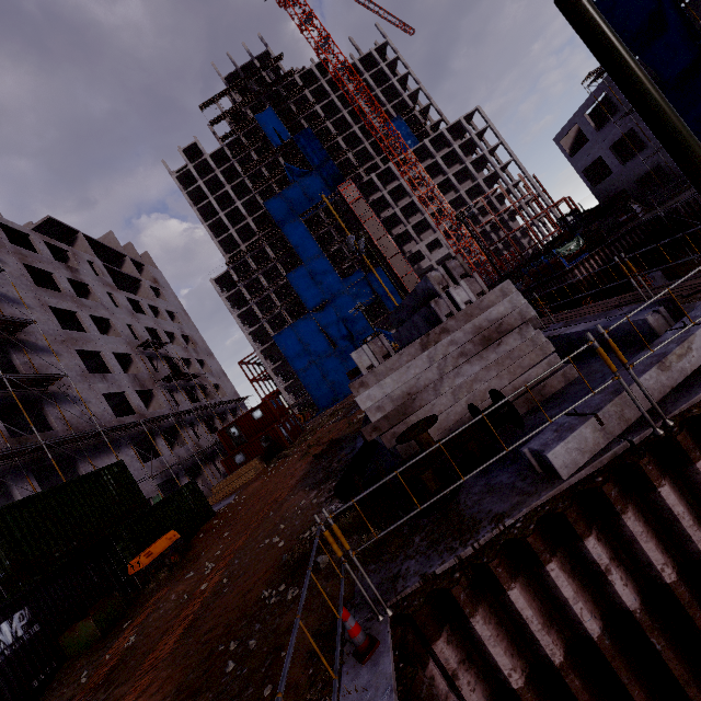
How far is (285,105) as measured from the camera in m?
71.4

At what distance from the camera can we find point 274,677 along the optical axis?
4258mm

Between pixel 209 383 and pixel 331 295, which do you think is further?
pixel 331 295

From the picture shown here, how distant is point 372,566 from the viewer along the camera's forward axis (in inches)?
204

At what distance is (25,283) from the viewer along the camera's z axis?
85.5 feet

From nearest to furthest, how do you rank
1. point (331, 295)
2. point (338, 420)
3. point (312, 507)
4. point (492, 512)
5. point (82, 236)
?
point (492, 512)
point (312, 507)
point (338, 420)
point (82, 236)
point (331, 295)

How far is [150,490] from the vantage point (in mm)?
24953

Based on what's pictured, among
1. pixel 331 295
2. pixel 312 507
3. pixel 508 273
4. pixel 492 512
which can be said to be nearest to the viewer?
pixel 492 512

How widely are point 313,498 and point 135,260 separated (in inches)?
1990

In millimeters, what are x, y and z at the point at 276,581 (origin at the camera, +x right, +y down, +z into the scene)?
(-1446, 4510, 6855)

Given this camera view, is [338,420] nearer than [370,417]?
No

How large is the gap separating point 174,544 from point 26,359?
1706cm

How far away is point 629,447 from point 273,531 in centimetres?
893

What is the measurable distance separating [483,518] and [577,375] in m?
4.09

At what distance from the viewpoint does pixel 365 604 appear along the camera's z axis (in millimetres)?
4473

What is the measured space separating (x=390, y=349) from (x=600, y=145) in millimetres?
40570

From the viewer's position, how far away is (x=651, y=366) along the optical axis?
480 centimetres

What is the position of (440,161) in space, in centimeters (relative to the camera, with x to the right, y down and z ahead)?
(1695, -3544, 6575)

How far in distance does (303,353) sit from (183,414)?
29901 millimetres

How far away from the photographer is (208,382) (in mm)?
45688

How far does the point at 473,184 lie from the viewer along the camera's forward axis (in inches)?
2586

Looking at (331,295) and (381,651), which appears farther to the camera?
(331,295)

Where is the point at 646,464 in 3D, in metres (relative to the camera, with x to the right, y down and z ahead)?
(3.26, 1.26, 3.86)
